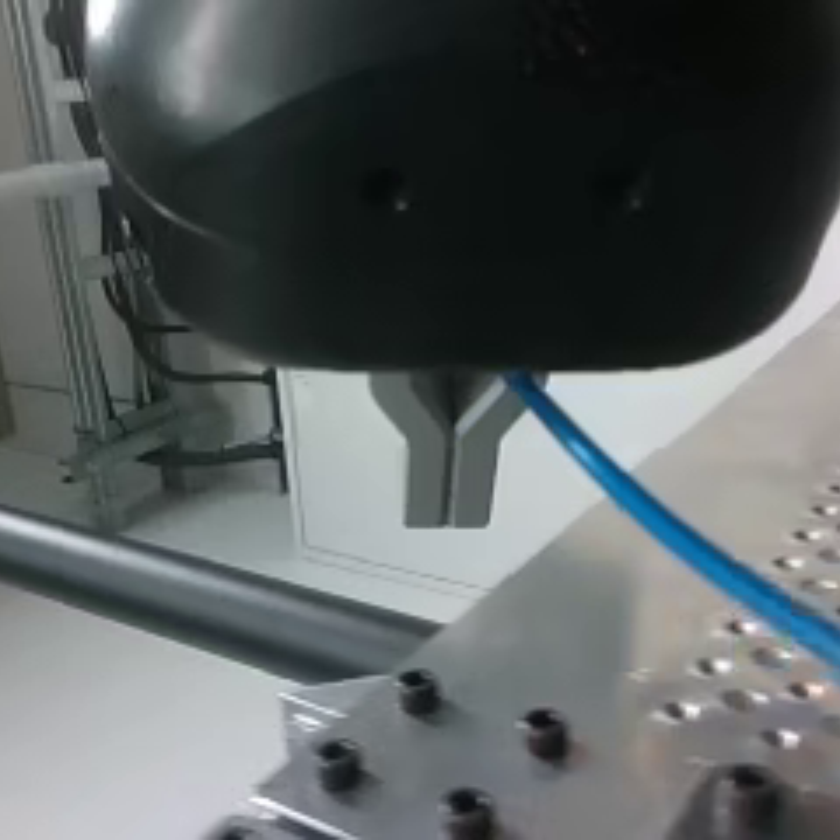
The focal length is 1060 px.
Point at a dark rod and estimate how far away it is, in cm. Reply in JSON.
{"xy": [313, 638], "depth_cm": 32.9}
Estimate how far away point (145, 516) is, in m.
2.082
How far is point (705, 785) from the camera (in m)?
0.195
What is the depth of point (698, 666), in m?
0.244
